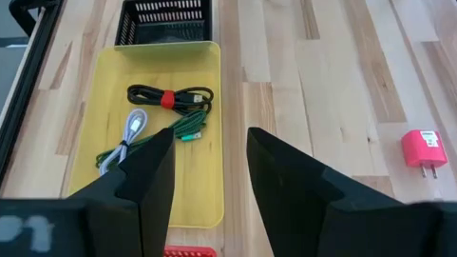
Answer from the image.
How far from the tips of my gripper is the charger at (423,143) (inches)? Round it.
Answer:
Right now, the charger at (423,143) is 15 inches from the gripper tips.
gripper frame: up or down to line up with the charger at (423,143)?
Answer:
In the gripper frame, the vertical direction toward the charger at (423,143) is down.
